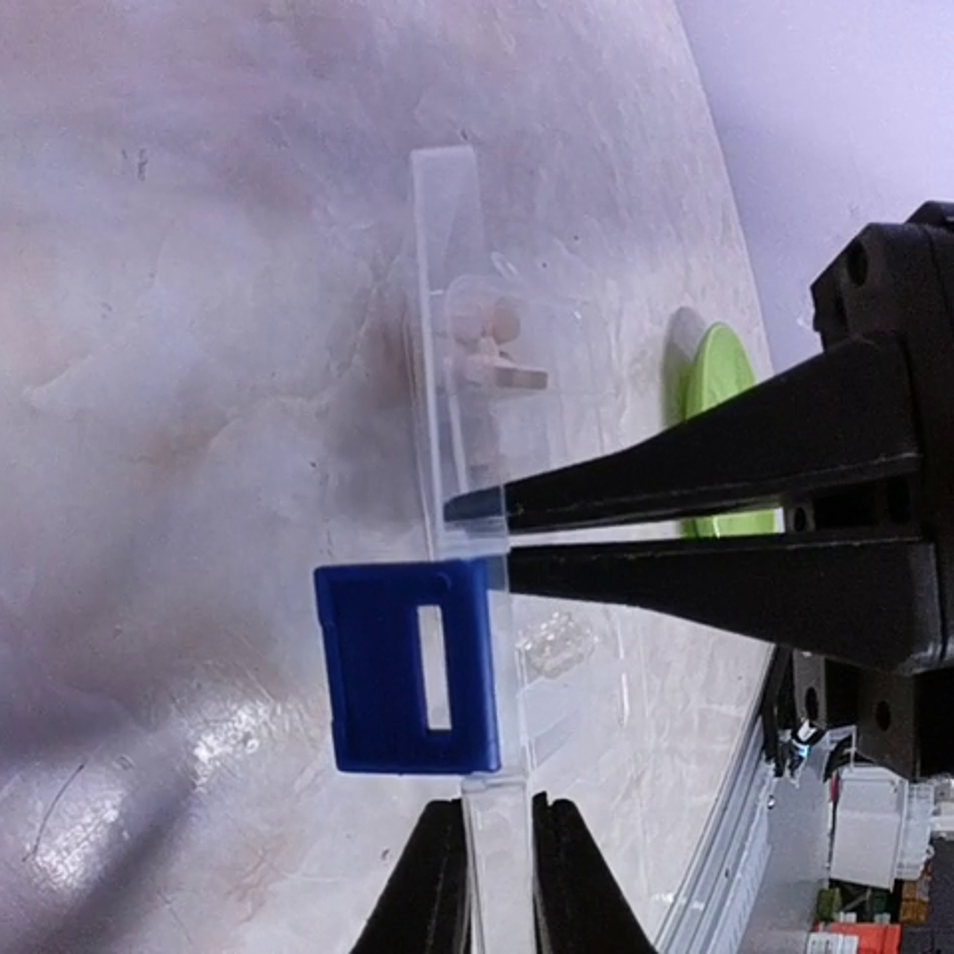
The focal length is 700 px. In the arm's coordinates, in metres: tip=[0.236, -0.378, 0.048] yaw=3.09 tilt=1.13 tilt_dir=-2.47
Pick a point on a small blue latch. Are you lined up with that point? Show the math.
Small blue latch: pixel (366, 605)
Spot straight below the gripper: (306, 786)
Gap right in the image ≈ -0.029 m, ignoring height (the point only appears right of the landing spot because of the viewpoint)
Gap up in the image ≈ 0.033 m
Image right, in the arm's axes = (cos(yaw), sin(yaw)) = (cos(3.09), sin(3.09)) = (-0.999, 0.052)
Image up, in the arm's axes = (-sin(yaw), cos(yaw)) = (-0.052, -0.999)
Move = gap right × image right + gap up × image up = -0.029 × (-0.999, 0.052) + 0.033 × (-0.052, -0.999) = (0.027, -0.034) m
New position = tip + move = (0.236, -0.378) + (0.027, -0.034) = (0.263, -0.412) m
Distance to move = √(0.027² + (-0.034)²) = 0.043 m
Lined up (within 0.02 m)? 0.043 ≥ 0.02, so no
